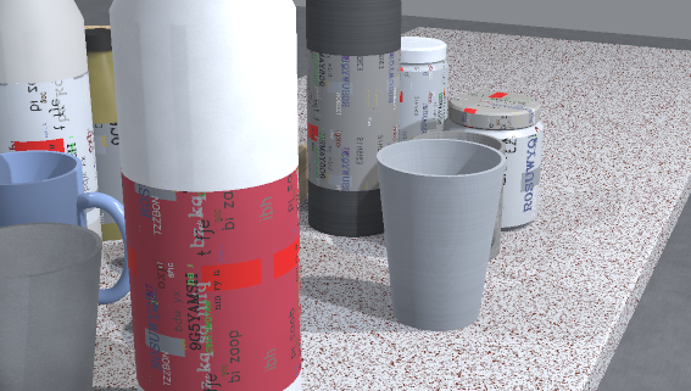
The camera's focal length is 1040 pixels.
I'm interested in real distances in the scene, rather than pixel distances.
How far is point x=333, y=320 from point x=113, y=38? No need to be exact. 0.29 m
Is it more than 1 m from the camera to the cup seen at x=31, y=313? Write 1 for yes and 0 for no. 0
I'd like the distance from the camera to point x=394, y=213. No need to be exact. 0.67 m
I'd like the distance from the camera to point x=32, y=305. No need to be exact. 0.56 m
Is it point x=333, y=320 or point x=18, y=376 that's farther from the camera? Point x=333, y=320
